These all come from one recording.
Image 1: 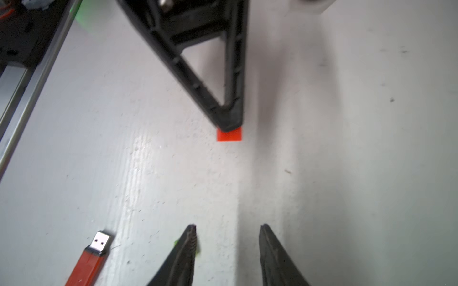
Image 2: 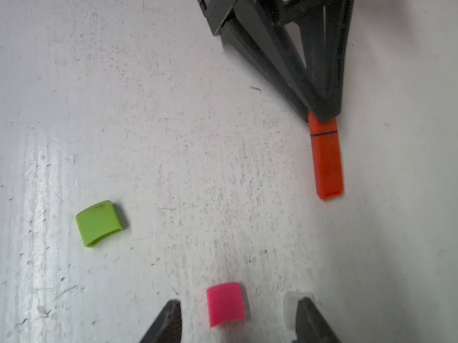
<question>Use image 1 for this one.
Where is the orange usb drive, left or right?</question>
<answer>left</answer>
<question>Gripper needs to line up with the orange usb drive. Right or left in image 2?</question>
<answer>right</answer>
